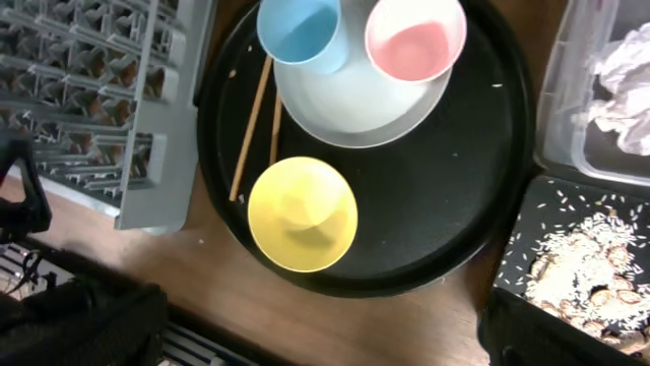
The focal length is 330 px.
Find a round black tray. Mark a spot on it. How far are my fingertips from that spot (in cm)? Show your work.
Where the fingertips would meet: at (321, 303), depth ≈ 9.5 cm
Round black tray: at (437, 182), depth ≈ 35.0 cm
Ahead = object depth - fingertip depth = 35.0 - 9.5 = 25.5 cm
Right of the fingertips ≈ 12.2 cm
Down from the fingertips ≈ -3.4 cm
Total distance = √(ahead² + right² + down²) = √(25.5² + 12.2² + (-3.4)²) = 28.5 cm
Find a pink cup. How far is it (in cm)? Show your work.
Pixel: (416, 28)
Edge pixels: (365, 41), (464, 41)
Apparent size = 464 - 365 = 99 px
Physical size ≈ 7.7 cm
Distance = focal length × physical size / apparent size = 330 × 7.7 / 99 = 25.7 cm
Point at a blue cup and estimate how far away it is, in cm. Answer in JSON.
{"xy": [301, 24], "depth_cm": 31.0}
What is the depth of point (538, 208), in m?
0.323
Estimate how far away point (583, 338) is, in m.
0.064
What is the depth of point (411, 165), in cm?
35.6
